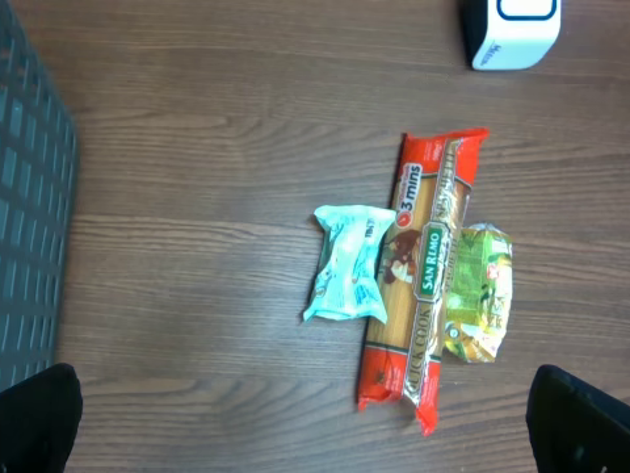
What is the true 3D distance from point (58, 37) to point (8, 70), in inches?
9.7 inches
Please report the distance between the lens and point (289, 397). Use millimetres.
425 millimetres
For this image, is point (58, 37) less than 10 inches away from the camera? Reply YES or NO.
NO
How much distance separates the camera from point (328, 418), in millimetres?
425 millimetres
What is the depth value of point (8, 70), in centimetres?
28.3 centimetres
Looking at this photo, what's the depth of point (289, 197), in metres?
0.471 metres
